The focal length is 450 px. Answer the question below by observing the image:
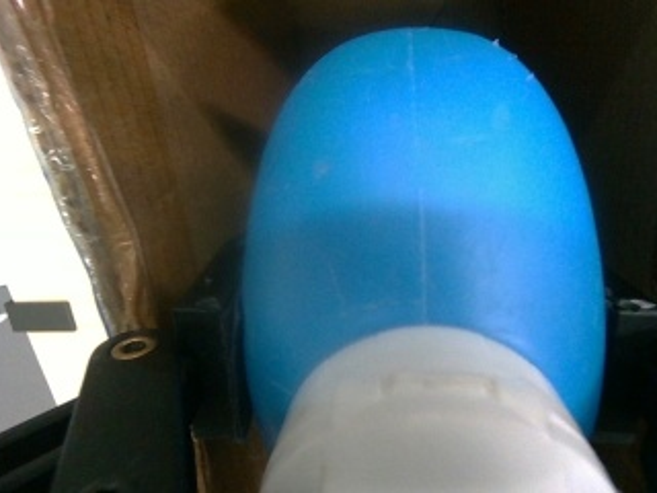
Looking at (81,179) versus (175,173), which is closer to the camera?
(81,179)

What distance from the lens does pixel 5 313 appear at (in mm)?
332

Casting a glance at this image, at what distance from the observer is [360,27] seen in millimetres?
195

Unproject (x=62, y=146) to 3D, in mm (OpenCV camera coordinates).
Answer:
(-36, -14, 62)

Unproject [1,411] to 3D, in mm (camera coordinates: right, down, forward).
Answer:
(-882, 447, 1246)

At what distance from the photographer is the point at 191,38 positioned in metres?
0.10

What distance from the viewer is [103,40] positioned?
0.07m

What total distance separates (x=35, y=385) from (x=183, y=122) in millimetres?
1379

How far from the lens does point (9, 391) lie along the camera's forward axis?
3.994 feet

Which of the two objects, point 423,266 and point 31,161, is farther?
point 31,161

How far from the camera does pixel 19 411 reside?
48.73 inches

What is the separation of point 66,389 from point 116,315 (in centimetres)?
31.5

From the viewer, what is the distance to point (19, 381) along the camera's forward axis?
3.935 feet

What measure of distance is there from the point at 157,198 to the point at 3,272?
279mm

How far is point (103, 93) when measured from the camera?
0.07 metres

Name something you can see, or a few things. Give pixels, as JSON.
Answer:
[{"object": "white cap", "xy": [432, 426]}]

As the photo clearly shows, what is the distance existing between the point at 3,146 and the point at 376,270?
282mm
